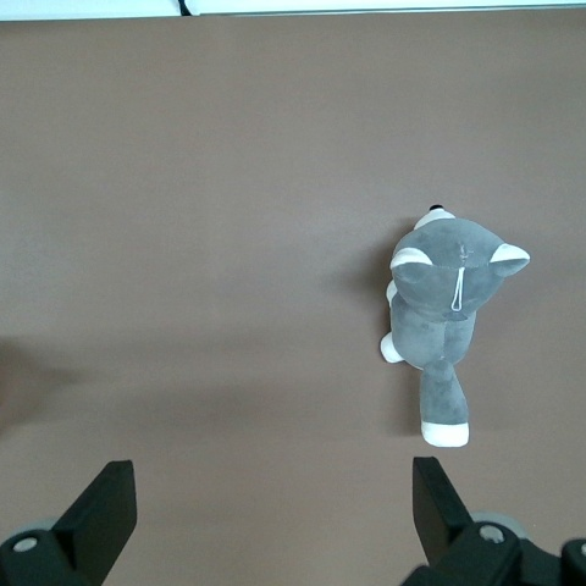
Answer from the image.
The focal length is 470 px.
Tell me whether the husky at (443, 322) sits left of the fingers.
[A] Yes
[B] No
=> [B] No
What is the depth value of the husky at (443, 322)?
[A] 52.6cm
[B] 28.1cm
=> [A] 52.6cm
